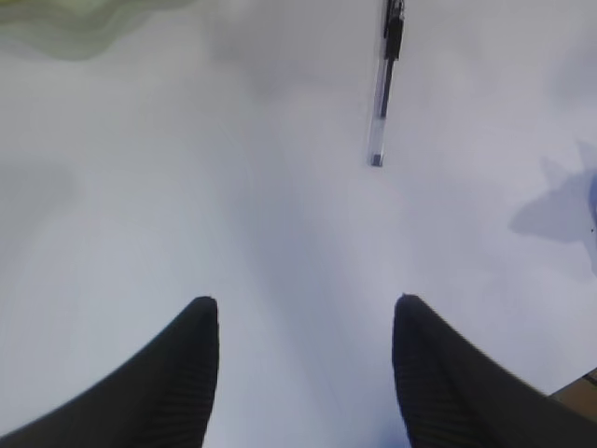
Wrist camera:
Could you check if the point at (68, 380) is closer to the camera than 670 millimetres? Yep
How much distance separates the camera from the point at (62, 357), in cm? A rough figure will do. 30 centimetres
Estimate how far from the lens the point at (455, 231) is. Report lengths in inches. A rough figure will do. 14 inches
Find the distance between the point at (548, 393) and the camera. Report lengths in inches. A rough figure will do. 15 inches
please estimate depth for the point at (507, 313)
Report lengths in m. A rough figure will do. 0.37 metres
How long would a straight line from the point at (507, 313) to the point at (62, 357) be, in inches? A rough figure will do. 13 inches
